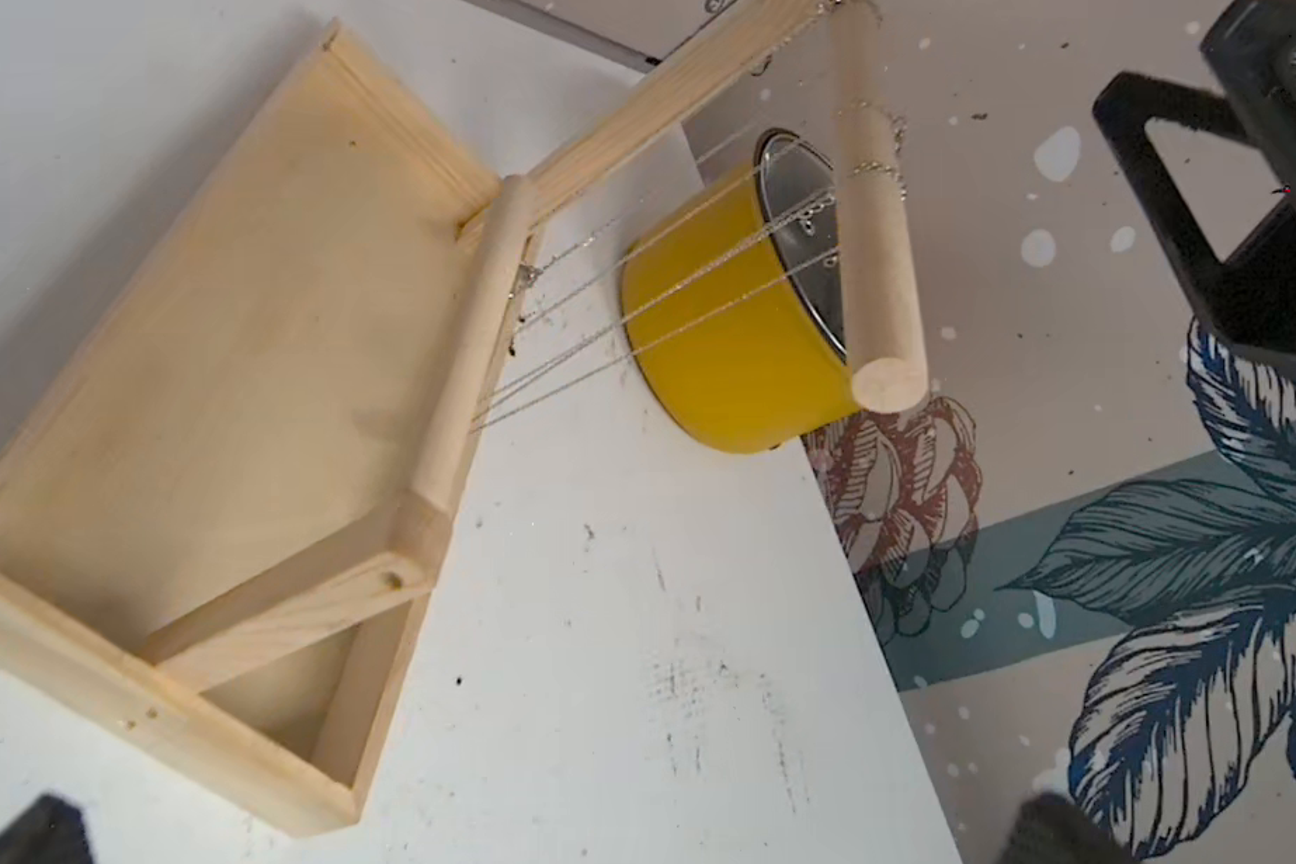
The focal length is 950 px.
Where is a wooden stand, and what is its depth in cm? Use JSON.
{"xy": [188, 558], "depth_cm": 33.7}
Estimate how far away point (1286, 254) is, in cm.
27.6
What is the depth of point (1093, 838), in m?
0.085
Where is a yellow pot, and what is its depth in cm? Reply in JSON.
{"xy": [750, 371], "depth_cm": 54.6}
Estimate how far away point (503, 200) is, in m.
0.317
